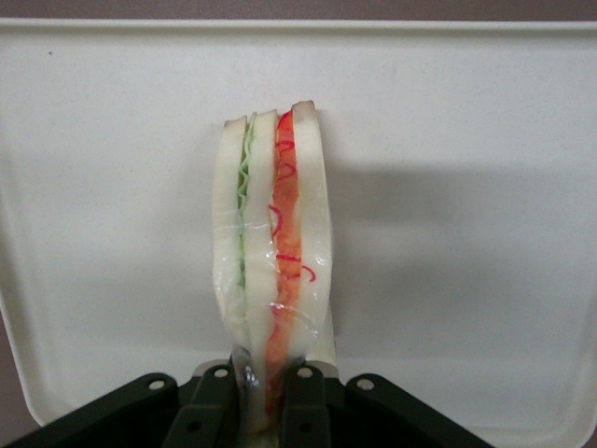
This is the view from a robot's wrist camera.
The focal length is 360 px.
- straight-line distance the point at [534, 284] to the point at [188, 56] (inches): 9
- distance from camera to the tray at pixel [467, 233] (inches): 8
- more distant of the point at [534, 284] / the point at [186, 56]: point at [534, 284]
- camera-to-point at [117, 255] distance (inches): 9
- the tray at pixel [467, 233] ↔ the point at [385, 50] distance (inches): 4
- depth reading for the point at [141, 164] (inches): 8
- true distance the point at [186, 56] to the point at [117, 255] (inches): 5
